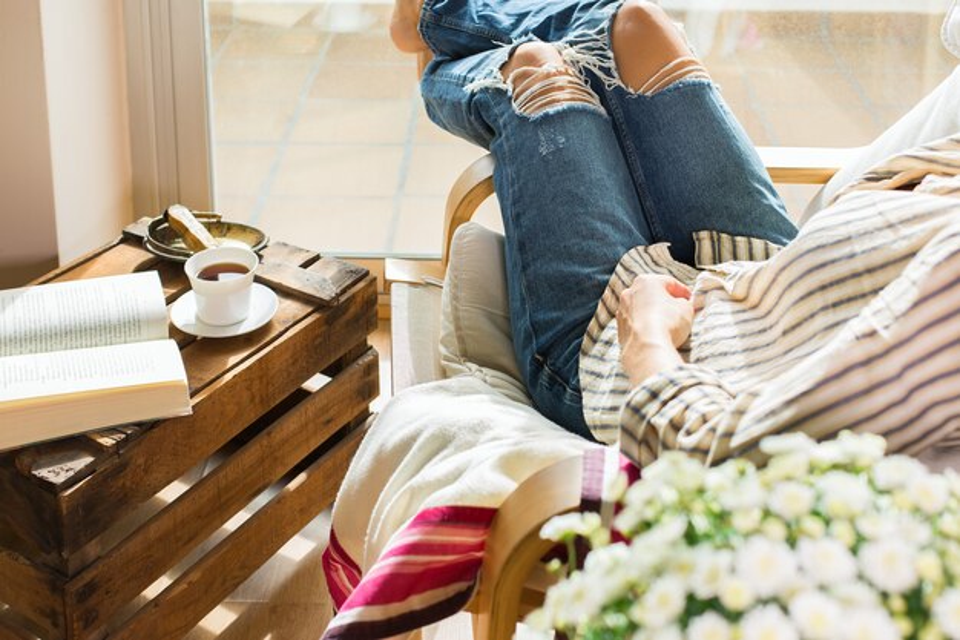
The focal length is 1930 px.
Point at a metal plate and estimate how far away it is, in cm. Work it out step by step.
Location: (216, 229)
Endpoints: (143, 241), (264, 234)
Apparent size = √((264 − 143)² + (241 − 234)²) = 121 px
Real size ≈ 15.7 cm
Distance = focal length × real size ÷ apparent size = 1930 × 15.7 ÷ 121 = 250.4 cm
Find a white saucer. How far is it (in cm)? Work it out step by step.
Location: (229, 330)
Endpoints: (170, 321), (278, 306)
Apparent size = √((278 − 170)² + (321 − 306)²) = 109 px
Real size ≈ 13.2 cm
Distance = focal length × real size ÷ apparent size = 1930 × 13.2 ÷ 109 = 233.7 cm
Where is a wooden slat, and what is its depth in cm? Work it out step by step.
Location: (213, 416)
Endpoints: (66, 527), (373, 300)
Apparent size = √((373 − 66)² + (527 − 300)²) = 382 px
Real size ≈ 44.2 cm
Distance = focal length × real size ÷ apparent size = 1930 × 44.2 ÷ 382 = 223.3 cm
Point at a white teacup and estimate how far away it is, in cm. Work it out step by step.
Location: (221, 283)
Endpoints: (218, 326), (224, 247)
Apparent size = √((224 − 218)² + (326 − 247)²) = 79 px
Real size ≈ 9.4 cm
Distance = focal length × real size ÷ apparent size = 1930 × 9.4 ÷ 79 = 229.6 cm
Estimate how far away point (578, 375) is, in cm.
212.7
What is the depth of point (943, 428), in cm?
166.5
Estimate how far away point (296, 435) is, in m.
2.41
